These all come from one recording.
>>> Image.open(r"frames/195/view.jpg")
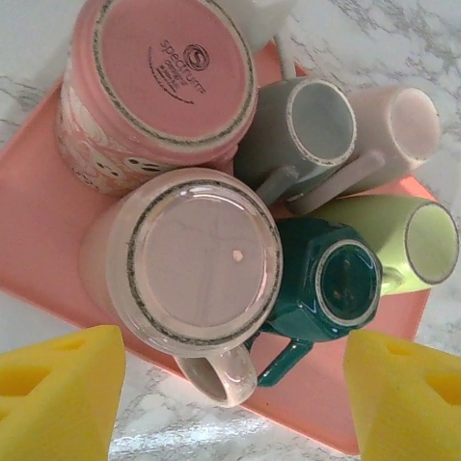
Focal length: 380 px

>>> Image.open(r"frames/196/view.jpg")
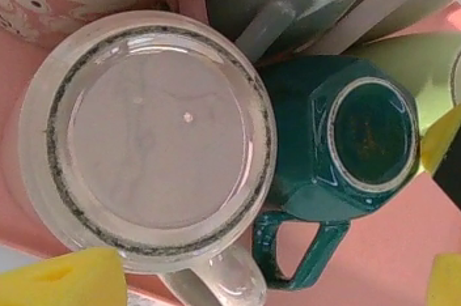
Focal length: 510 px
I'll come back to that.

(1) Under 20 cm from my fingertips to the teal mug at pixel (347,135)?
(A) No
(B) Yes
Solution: B
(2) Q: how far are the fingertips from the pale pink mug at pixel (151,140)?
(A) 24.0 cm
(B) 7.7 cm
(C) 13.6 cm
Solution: B
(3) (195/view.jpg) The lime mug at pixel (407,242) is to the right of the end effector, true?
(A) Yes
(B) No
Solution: A
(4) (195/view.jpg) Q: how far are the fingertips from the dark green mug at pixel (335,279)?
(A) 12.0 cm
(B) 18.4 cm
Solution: A
